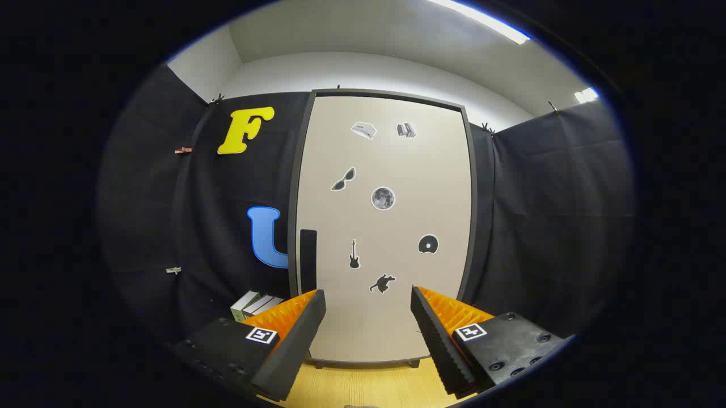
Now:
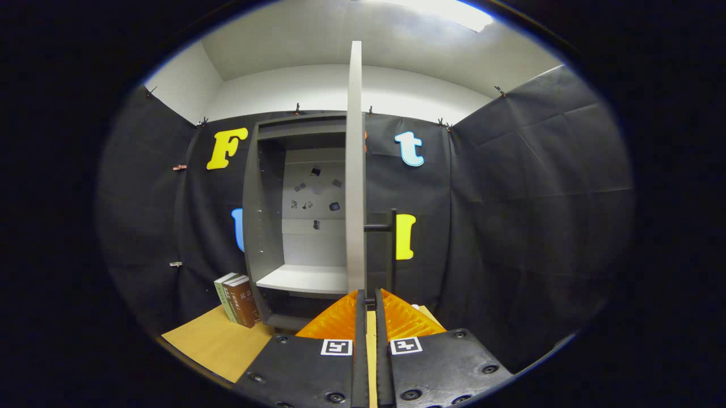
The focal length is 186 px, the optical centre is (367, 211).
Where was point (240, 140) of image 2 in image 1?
[264, 121]
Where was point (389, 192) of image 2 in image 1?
hidden
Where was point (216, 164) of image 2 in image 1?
[230, 148]
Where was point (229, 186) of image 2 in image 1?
[245, 173]
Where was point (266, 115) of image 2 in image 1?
[293, 99]
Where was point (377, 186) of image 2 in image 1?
hidden
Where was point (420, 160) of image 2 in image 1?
hidden
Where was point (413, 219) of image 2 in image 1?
hidden
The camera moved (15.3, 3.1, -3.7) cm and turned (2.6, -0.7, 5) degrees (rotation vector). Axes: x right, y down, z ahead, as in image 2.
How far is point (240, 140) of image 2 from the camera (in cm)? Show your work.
Match in image 1: (264, 121)
Lens distortion: too large to triangulate
Estimated depth ≈ 81.8 cm
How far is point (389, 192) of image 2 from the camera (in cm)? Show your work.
Match in image 1: hidden, so can't triangulate
Estimated depth ≈ 106.3 cm
